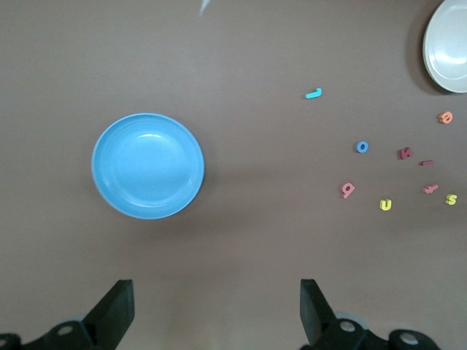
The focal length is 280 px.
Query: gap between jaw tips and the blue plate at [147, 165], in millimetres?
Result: 409
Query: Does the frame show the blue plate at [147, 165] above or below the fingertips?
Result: above
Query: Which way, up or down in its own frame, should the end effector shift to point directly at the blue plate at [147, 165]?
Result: up
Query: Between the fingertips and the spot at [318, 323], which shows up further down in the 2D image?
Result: the spot at [318, 323]
